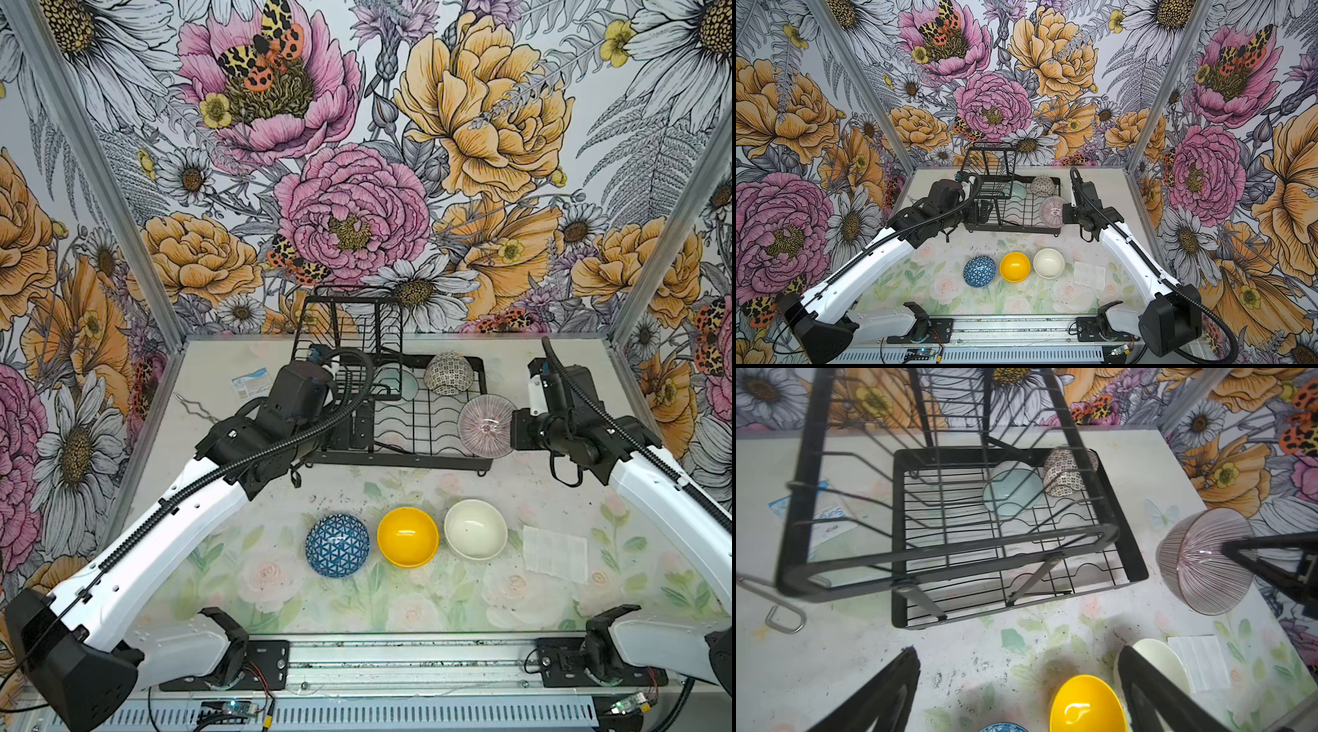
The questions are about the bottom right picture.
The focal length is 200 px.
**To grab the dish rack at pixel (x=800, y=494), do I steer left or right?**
left

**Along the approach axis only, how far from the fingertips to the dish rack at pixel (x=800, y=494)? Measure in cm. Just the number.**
4.8

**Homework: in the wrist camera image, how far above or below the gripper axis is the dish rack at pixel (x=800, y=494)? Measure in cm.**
6.1 up

